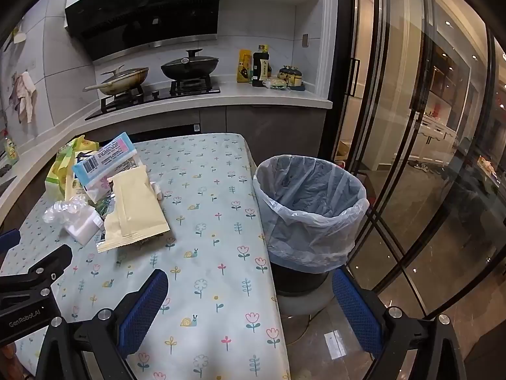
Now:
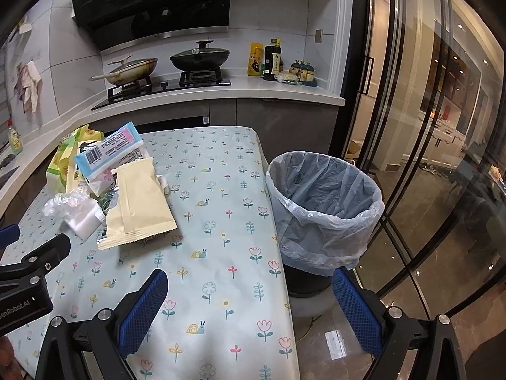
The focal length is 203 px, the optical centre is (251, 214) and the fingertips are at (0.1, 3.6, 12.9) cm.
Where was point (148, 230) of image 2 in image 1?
[143, 232]
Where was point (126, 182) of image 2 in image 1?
[122, 189]
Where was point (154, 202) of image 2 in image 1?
[148, 207]
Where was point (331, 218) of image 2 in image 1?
[315, 217]
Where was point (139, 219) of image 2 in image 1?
[135, 223]
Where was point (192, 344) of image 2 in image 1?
[186, 336]
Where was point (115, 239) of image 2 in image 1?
[113, 242]
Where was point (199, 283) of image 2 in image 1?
[191, 280]
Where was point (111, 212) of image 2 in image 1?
[109, 217]
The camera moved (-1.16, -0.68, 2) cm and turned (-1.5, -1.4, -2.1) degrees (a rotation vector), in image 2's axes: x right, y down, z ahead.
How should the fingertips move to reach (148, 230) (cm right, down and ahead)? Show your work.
Same point in image 1: (143, 232)
Lens distortion: too large to triangulate
Depth ~ 23.2 cm
Right of the camera ~ -13.0 cm
Down from the camera ~ 1.9 cm
From the fingertips = (right, down, depth) - fingertips = (-13.0, 1.9, 23.2) - (0.1, 3.6, 12.9) = (-13.1, -1.7, 10.3) cm
Is that point where the fingertips would close? no
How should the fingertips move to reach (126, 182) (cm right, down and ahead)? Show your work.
Same point in image 1: (122, 189)
Lens distortion: too large to triangulate
Depth ~ 23.8 cm
Right of the camera ~ -17.2 cm
Down from the camera ~ -4.5 cm
From the fingertips = (right, down, depth) - fingertips = (-17.2, -4.5, 23.8) - (0.1, 3.6, 12.9) = (-17.3, -8.1, 10.9) cm
Is that point where the fingertips would close? no
